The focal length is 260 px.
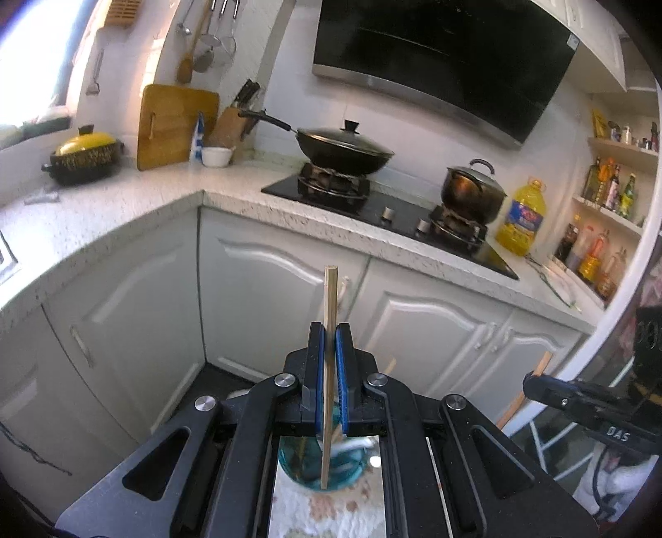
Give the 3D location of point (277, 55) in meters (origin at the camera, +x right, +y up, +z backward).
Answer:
(-0.221, 0.940, -0.801)

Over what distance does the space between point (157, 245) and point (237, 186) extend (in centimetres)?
26.1

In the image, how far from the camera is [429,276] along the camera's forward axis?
568mm

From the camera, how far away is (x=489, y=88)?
61.8 cm

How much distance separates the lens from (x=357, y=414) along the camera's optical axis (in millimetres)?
67

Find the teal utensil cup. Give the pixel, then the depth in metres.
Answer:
(298, 464), 0.253 metres

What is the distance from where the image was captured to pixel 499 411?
80.4 centimetres

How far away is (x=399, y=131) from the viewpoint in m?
0.903

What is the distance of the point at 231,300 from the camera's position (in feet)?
2.355

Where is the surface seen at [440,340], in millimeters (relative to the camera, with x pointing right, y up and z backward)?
(320, -198, -655)

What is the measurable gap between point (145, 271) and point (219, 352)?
1.703 ft

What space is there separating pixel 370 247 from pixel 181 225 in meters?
0.445

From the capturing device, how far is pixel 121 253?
35.3 cm

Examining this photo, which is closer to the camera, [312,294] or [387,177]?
[312,294]

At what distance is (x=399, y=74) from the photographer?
27.08 inches

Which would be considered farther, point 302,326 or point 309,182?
point 309,182

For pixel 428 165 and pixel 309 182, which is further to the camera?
pixel 428 165

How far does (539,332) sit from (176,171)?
4.062 feet

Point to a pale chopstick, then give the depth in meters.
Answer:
(329,327), 0.116 meters
